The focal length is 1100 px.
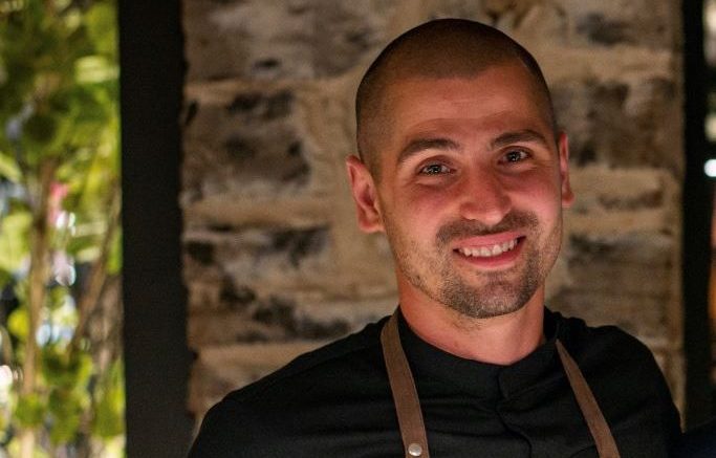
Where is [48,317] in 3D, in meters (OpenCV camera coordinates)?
(-0.77, 0.22, 2.74)

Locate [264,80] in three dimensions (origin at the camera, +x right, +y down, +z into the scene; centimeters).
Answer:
(-18, -29, 214)

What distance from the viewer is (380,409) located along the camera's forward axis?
1581 millimetres

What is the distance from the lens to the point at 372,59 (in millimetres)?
2117

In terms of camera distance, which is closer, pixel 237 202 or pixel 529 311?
pixel 529 311

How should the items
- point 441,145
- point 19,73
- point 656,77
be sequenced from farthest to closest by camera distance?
point 19,73 > point 656,77 > point 441,145

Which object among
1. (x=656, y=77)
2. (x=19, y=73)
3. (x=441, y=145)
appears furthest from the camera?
(x=19, y=73)

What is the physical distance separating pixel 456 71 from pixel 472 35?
0.08 meters

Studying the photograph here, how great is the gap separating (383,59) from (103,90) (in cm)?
112

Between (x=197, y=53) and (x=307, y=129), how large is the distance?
0.26 meters

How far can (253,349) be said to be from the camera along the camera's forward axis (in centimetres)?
214

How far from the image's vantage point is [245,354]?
214 cm

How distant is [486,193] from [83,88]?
1.37 meters

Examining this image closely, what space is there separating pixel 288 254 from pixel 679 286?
77cm

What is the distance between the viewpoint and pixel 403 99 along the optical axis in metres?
1.66

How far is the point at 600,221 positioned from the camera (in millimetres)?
2113

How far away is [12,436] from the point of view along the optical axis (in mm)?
2920

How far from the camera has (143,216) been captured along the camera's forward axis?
2.15 meters

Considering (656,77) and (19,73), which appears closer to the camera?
(656,77)

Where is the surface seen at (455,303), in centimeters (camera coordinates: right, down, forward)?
(14, 11, 160)

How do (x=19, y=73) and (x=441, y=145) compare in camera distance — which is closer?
(x=441, y=145)

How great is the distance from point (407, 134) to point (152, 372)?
0.80 metres

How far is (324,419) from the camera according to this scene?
5.17ft
